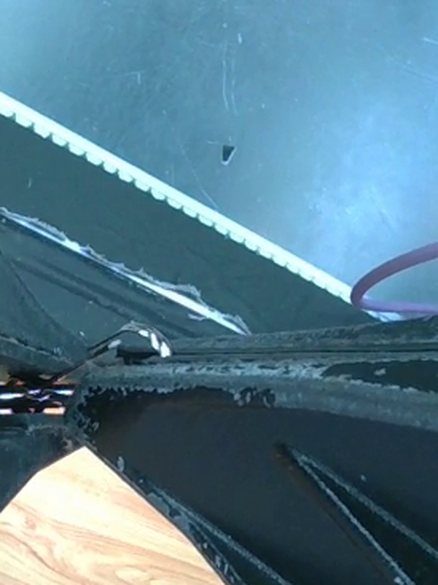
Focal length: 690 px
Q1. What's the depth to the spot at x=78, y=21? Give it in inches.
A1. ~17.1 inches.

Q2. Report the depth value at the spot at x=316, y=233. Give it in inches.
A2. ~18.4 inches.

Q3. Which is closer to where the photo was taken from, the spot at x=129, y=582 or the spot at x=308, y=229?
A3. The spot at x=129, y=582.

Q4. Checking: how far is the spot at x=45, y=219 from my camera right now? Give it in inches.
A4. ~14.9 inches.

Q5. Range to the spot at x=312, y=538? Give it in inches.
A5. ~3.6 inches.

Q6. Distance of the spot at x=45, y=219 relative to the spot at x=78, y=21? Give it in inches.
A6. ~5.1 inches.

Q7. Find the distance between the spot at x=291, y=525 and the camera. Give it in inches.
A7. ~3.6 inches.

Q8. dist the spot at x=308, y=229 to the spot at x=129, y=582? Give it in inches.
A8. ~9.9 inches.

